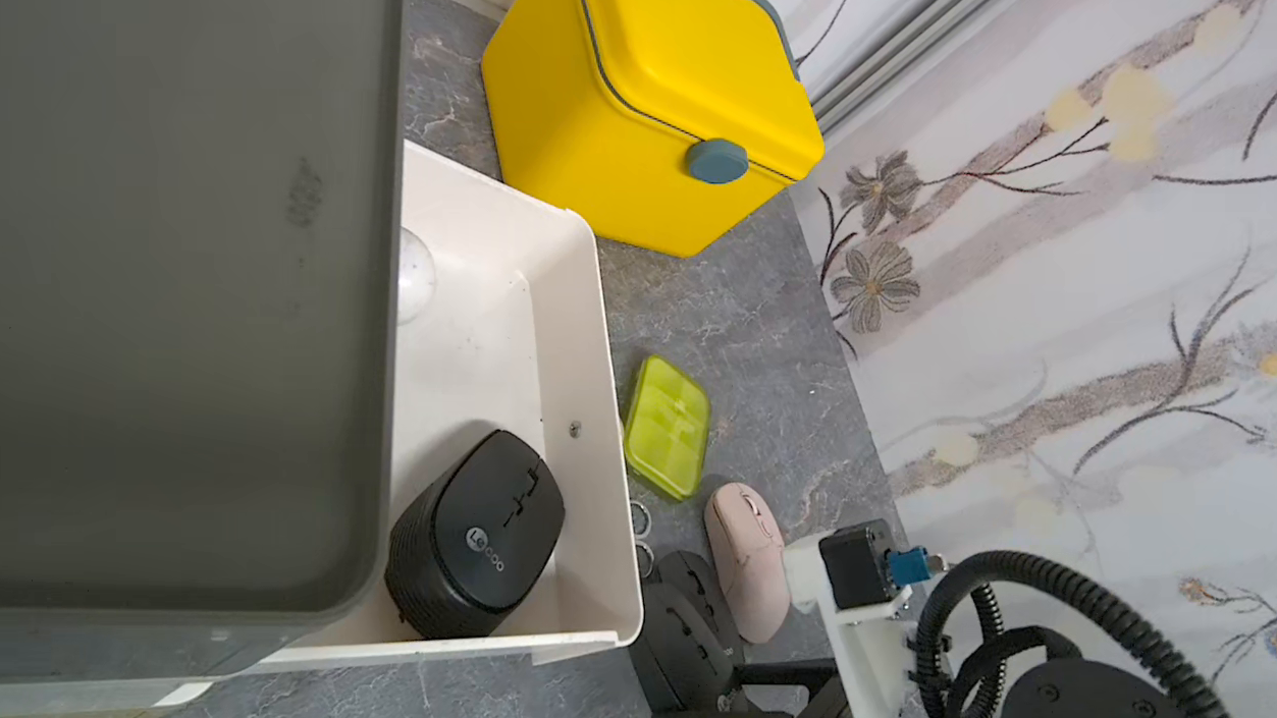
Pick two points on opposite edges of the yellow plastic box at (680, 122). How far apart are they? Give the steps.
True size ≈ 23.7 cm
Edge pixels: (513, 5), (779, 191)
Size in the image = √((779 − 513)² + (191 − 5)²) = 325 px
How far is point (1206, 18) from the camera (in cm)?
62.0
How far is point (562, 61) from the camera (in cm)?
44.7
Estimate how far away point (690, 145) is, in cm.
47.5
